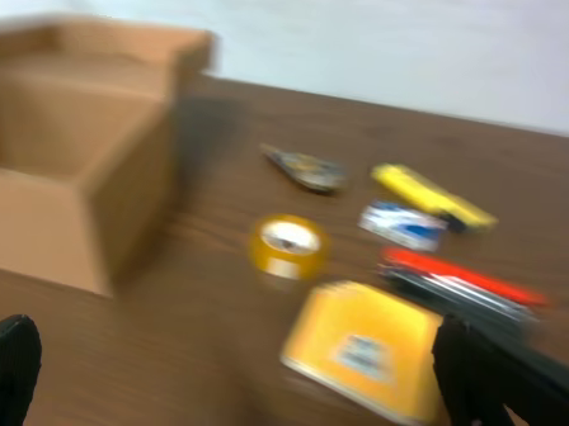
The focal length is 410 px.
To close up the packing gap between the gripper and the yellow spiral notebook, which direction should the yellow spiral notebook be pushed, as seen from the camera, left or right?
left
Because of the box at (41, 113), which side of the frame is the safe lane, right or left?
right
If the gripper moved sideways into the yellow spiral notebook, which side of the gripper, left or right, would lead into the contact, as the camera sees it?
right
